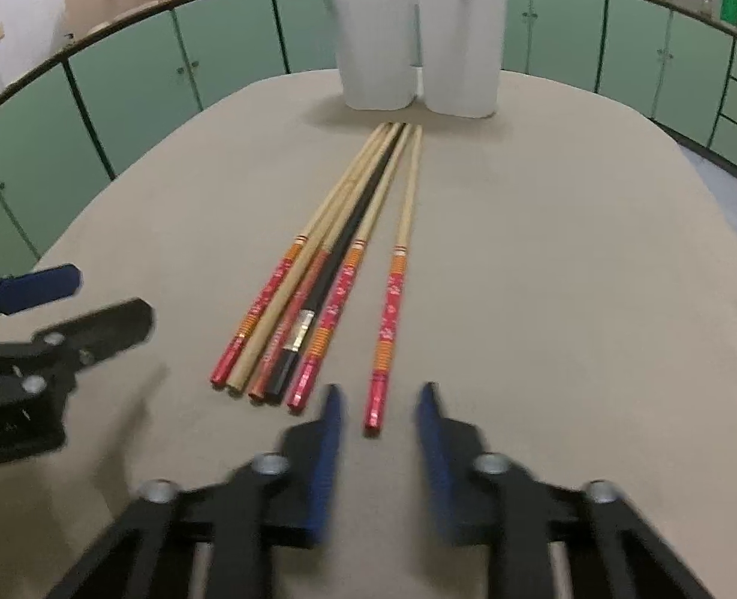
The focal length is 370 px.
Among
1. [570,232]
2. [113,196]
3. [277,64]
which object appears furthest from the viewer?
[277,64]

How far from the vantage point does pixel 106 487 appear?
11.0 centimetres

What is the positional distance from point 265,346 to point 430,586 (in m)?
0.11

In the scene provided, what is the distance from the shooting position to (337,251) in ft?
0.58

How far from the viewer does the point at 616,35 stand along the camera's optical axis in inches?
47.68

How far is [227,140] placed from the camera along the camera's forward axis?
308mm

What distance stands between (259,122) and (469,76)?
205 millimetres

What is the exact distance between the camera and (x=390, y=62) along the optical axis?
267mm

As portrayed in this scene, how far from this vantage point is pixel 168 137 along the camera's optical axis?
0.36m

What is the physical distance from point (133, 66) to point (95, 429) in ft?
4.66

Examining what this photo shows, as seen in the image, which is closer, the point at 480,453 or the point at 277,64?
the point at 480,453

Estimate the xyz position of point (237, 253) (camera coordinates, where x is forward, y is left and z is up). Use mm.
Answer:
(193, 72, 25)

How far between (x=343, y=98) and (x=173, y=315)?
11.15 inches

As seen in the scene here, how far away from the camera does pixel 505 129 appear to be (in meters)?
0.26

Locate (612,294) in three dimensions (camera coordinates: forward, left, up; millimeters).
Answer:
(146, -114, 3)

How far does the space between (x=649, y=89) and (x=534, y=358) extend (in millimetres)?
2148

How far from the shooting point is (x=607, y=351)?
128mm

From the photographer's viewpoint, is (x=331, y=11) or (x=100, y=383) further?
(x=331, y=11)

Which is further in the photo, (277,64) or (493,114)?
(277,64)

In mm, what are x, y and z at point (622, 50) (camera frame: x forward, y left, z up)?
(1249, -1321, 1336)

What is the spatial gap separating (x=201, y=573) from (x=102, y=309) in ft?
0.33

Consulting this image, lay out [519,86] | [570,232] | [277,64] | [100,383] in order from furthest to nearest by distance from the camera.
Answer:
[277,64]
[519,86]
[570,232]
[100,383]

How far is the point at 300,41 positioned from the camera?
4.335ft
